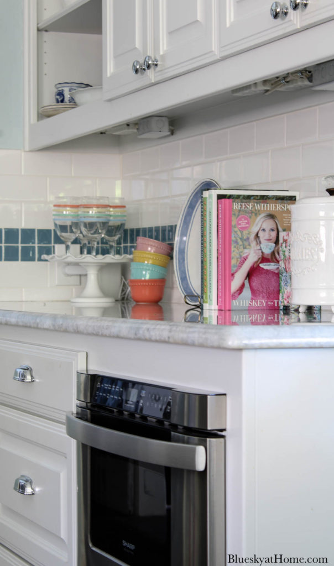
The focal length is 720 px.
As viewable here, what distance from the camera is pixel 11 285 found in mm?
2543

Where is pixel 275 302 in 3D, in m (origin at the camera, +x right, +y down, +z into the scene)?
(0.25, 0.04, 1.63)

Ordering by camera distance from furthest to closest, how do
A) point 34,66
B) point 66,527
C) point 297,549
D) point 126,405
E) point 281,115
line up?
point 34,66
point 281,115
point 66,527
point 126,405
point 297,549

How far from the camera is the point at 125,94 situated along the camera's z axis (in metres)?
1.97

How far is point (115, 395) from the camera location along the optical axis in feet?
4.48

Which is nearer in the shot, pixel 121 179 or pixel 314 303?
pixel 314 303

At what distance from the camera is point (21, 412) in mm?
1800

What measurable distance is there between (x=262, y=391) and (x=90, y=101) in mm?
1440

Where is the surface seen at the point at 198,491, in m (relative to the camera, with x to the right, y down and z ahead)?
(0.05, 0.34, 1.15)

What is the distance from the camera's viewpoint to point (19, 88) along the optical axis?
2580mm

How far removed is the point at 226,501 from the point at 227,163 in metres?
1.21

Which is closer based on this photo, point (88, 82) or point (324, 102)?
point (324, 102)

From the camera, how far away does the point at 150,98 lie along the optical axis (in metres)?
1.85

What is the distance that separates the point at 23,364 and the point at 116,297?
87cm

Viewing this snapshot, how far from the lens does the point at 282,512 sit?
1.11 metres

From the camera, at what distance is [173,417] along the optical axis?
119cm

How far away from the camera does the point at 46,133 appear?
96.7 inches

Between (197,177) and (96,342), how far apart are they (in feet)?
3.07

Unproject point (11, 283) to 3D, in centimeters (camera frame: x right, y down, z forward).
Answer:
(-55, 0, 254)

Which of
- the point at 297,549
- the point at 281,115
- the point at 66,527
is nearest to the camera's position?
the point at 297,549

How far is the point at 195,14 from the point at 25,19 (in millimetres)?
1132

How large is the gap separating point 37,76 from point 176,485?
1.80 meters
